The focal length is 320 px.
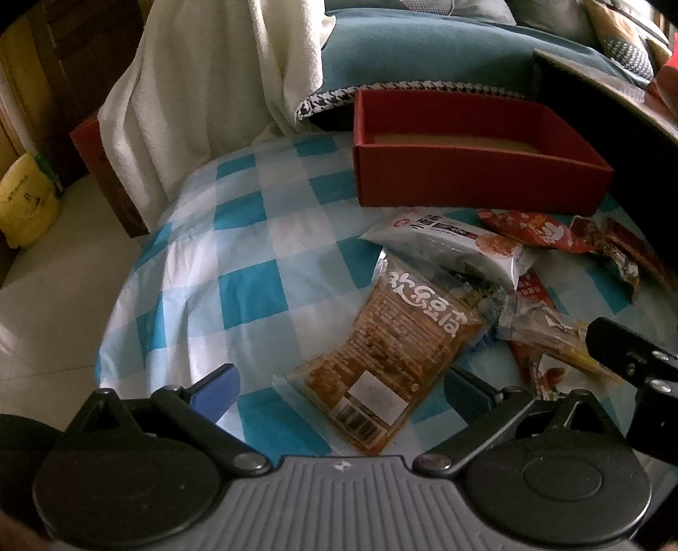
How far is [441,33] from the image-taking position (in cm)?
30.8

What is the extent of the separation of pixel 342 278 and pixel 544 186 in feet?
0.699

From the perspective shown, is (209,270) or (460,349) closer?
(460,349)

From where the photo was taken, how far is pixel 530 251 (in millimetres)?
217

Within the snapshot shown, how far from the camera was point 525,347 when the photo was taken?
19.1cm

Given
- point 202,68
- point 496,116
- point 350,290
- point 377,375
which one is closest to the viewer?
point 377,375

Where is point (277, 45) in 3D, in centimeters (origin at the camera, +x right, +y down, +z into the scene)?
(-7.3, -28.7, 27.7)

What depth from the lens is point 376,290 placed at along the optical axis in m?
0.194

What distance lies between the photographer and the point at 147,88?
0.291m

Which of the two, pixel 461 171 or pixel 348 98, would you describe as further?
pixel 348 98

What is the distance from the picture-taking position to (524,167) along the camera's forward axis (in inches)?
9.05

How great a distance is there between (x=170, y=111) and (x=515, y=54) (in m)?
0.509

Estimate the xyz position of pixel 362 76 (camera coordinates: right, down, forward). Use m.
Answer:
(0.027, -0.275, 0.331)

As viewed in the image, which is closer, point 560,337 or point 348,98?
point 560,337

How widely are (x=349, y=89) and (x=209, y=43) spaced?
0.191 meters

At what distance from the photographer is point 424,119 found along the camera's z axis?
1.192ft

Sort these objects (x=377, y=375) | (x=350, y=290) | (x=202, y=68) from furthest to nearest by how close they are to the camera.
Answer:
(x=202, y=68)
(x=350, y=290)
(x=377, y=375)

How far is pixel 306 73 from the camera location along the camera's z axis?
284mm

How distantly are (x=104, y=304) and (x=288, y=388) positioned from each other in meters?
0.606

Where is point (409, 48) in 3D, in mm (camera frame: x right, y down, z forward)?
(90, -321, 312)

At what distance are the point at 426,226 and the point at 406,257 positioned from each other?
29 mm

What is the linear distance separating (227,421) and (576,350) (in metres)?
0.244

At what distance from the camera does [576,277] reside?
228 millimetres
